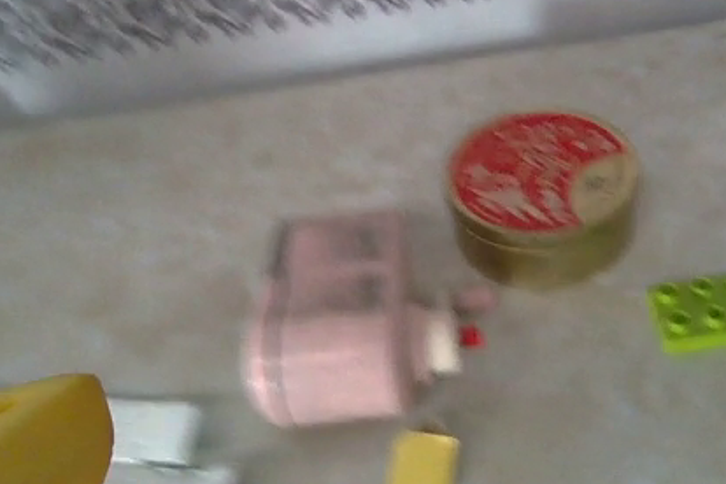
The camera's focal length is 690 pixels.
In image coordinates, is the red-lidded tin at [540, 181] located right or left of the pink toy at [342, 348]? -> Right
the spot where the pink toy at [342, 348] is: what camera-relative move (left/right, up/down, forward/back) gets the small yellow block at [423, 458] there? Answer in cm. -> Left 3.1cm; up 4.6cm; back 0.5cm
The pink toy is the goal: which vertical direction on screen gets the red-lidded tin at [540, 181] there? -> Down
